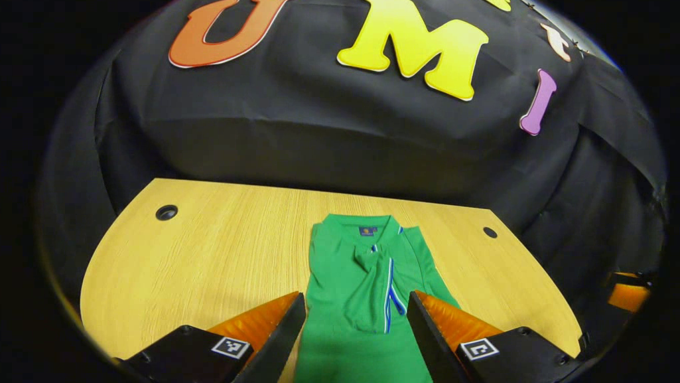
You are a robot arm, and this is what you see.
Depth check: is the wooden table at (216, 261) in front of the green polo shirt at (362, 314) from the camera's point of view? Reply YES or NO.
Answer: NO.
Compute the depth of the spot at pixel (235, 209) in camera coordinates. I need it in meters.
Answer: 0.401m.
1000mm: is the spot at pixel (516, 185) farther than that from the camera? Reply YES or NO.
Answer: NO.
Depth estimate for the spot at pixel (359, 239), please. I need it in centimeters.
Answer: 37.3cm.
